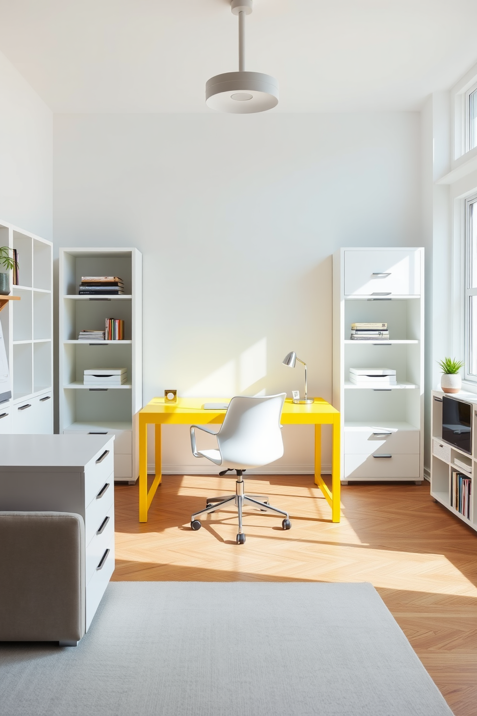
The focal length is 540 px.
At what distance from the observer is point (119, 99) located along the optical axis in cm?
457

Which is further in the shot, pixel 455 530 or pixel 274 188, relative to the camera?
pixel 274 188

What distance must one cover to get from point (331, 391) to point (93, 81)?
328 cm

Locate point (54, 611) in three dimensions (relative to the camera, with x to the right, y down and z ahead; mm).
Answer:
(-722, 993, 2100)

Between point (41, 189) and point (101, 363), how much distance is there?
159 cm

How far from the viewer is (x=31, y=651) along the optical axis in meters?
2.15

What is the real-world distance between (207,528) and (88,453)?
5.00 ft

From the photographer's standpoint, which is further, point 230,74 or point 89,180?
point 89,180

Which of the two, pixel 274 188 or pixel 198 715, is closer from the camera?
pixel 198 715

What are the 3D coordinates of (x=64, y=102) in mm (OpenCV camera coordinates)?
(-1510, -2210, 4637)

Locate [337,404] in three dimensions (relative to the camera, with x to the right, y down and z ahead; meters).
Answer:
(0.87, 0.41, 4.67)

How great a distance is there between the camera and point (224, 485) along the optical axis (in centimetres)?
455

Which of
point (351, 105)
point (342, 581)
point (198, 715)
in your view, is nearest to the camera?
point (198, 715)

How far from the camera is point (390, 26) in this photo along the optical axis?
3471mm

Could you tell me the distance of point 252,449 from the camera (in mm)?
3428

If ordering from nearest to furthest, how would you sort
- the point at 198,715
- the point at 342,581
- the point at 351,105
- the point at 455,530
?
the point at 198,715 → the point at 342,581 → the point at 455,530 → the point at 351,105

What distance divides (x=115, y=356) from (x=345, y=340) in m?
2.08

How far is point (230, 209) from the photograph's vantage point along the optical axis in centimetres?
487

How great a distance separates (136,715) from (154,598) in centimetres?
82

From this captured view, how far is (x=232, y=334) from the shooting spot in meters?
4.89

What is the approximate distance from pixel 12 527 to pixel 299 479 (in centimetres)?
309

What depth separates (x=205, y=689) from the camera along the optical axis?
1935 mm

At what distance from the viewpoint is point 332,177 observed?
4883 millimetres
